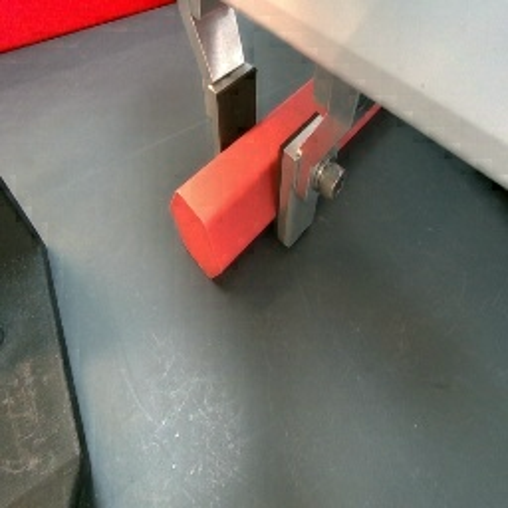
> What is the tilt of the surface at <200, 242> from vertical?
3°
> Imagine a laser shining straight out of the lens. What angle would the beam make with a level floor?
56°
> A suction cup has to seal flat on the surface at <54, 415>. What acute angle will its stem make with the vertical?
2°
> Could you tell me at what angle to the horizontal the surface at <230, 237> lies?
73°
